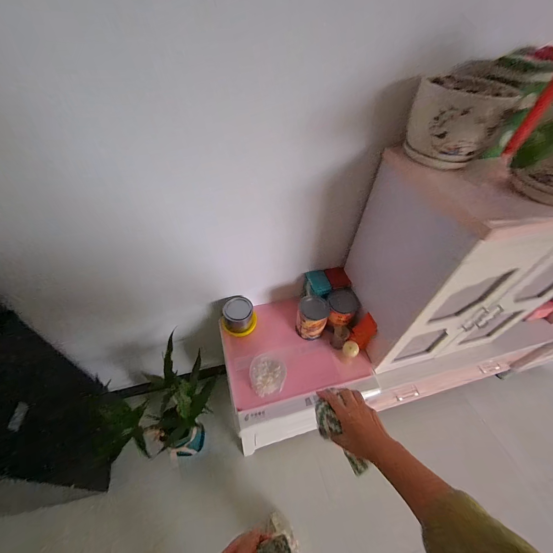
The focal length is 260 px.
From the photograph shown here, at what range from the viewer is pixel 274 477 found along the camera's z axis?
1036mm

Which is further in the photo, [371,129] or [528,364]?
[528,364]

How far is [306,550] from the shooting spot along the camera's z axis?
90.9 cm

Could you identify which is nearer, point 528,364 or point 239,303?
point 239,303

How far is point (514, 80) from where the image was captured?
0.503 meters

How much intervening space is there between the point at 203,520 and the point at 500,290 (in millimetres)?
1246

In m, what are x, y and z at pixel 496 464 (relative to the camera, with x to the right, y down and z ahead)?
(0.986, 0.842, 1.172)

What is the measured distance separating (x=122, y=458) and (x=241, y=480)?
1.495 ft

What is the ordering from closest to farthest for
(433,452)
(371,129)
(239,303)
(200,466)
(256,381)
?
(371,129)
(256,381)
(239,303)
(200,466)
(433,452)

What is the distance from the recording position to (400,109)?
55.9 cm

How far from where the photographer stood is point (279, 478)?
3.384 feet

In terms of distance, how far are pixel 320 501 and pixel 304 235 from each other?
98.7cm

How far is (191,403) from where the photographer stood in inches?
30.91

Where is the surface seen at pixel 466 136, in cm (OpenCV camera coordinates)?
(34.9, -25.6, 48.0)

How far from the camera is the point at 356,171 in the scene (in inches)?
30.21

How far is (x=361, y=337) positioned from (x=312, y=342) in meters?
0.163

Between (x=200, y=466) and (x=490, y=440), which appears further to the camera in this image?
(x=490, y=440)

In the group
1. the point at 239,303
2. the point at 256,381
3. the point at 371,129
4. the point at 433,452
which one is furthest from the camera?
the point at 433,452

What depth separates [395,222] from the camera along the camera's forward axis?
0.701 meters

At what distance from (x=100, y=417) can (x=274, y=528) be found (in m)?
0.698

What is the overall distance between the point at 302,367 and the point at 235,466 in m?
0.561

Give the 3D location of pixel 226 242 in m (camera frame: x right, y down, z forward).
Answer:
(-0.174, -0.117, 0.908)

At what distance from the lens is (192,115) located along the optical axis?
2.471 feet
